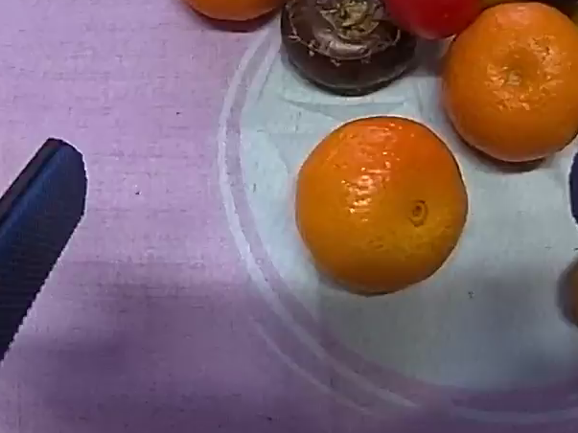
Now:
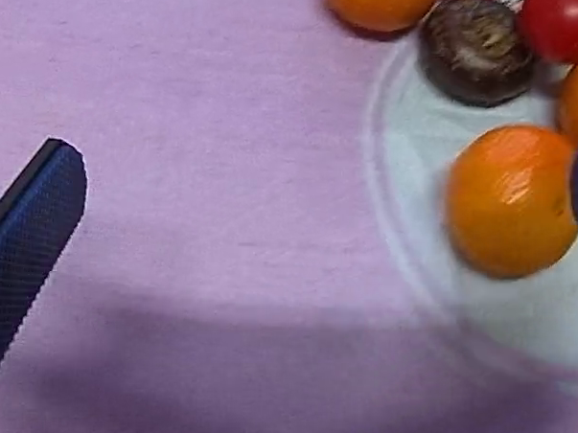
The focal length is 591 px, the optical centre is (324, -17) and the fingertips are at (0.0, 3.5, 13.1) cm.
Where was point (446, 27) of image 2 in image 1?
[299, 9]
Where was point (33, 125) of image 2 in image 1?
out of view
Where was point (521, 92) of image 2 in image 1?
[402, 73]
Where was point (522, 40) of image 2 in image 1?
[389, 16]
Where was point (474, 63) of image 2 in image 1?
[334, 47]
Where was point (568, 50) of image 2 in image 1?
[439, 22]
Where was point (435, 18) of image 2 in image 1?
[292, 0]
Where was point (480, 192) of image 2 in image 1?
[322, 200]
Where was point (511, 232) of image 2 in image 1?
[363, 242]
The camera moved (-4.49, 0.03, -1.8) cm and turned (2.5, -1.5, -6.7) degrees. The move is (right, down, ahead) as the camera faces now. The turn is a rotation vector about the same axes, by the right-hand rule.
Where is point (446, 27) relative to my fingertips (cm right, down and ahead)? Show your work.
In image 1: (299, 9)
Lens distortion: small
Without the rotation = (299, 9) rotated by (-2.5, 1.5, 6.7) degrees = (310, 33)
Parallax in x = 310 − 446 = -136 px
Pixels from centre = 310 − 324 = -14 px
Depth = (focal length × move right − pixels from centre × move ahead) ÷ parallax = (591 × (-4.49) − (-14) × (-1.8)) ÷ (-136) = (-2653.59 − 25.2) ÷ (-136) = -2678.79 ÷ (-136) = 19.7 cm
Right of the camera = (x − centre x) × depth ÷ focal length = (446 − 324) × 19.7 ÷ 591 = 4.1 cm
Down from the camera = (y − centre y) × depth ÷ focal length = (27 − (-17)) × 19.7 ÷ 591 = 1.5 cm
Offset = (right, down, depth) − fingertips = (4.1, 1.5, 19.7) − (0.0, 3.5, 13.1) = (4.1, -2.0, 6.6) cm
Would closing now pinch that exact spot? no
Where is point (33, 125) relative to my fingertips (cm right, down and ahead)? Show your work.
In image 1: out of view, so can't triangulate
Estimated depth ≈ 16.6 cm
Right of the camera ≈ -9.2 cm
Down from the camera ≈ 4.5 cm
Offset = (right, down, depth) − fingertips = (-9.2, 4.5, 16.6) − (0.0, 3.5, 13.1) = (-9.2, 1.0, 3.5) cm
Would closing now pinch that exact spot? no
